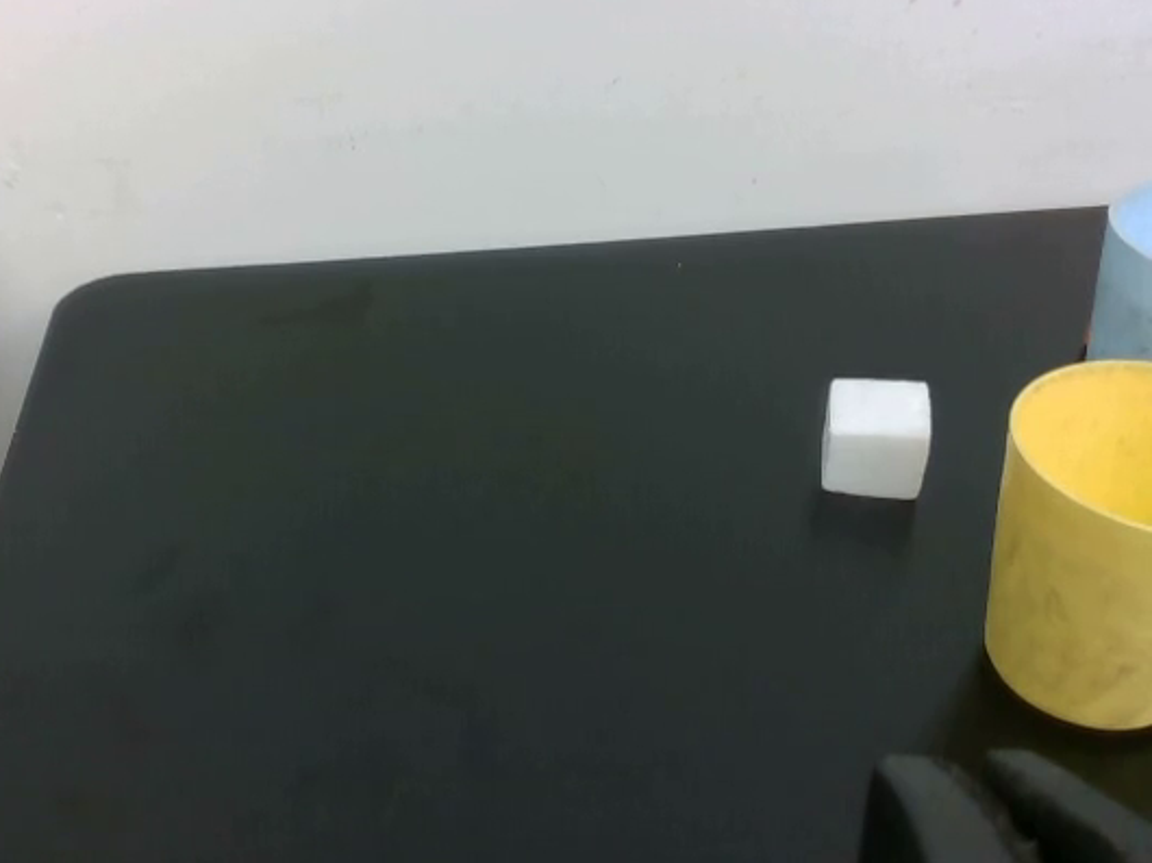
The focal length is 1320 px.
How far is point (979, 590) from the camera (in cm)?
44.3
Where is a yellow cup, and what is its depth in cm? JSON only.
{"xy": [1079, 546], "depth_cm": 35.3}
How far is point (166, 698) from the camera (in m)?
0.422
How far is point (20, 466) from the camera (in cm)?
52.3
